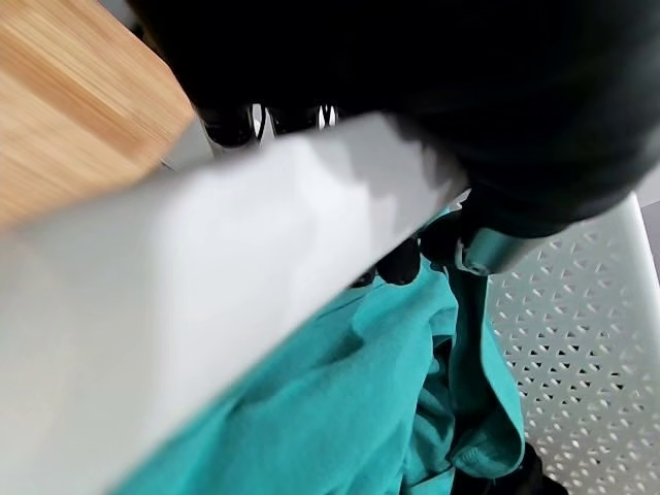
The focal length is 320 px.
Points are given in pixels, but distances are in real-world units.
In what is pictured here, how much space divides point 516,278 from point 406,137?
207mm

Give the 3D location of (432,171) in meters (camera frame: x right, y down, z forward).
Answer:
(0.022, -0.021, 0.073)

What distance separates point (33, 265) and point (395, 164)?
60 millimetres

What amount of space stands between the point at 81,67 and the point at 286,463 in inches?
20.08

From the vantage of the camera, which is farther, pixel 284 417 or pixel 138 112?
pixel 138 112

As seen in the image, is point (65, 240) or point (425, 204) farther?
point (425, 204)

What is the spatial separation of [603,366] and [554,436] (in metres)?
0.079

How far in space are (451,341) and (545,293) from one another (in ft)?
0.284

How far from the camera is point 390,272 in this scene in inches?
4.48

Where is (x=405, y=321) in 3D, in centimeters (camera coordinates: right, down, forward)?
(3.3, 2.7, 15.5)

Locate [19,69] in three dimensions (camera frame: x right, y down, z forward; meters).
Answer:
(-0.350, -0.215, 0.347)

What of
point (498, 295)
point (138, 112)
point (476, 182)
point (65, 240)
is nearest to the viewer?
point (65, 240)

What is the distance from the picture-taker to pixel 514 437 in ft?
0.631

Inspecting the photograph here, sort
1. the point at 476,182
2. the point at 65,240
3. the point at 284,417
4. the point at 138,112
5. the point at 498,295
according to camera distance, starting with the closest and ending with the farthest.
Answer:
the point at 65,240, the point at 476,182, the point at 284,417, the point at 498,295, the point at 138,112

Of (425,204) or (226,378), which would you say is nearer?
(226,378)

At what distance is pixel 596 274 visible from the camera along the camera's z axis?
8.06 inches

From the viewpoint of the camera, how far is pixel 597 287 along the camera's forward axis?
0.207 metres

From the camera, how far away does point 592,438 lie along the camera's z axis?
244 millimetres

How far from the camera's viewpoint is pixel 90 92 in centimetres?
39.2

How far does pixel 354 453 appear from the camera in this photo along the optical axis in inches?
4.69

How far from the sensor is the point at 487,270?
0.097m

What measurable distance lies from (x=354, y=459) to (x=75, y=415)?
0.102 metres

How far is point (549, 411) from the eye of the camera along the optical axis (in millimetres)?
257
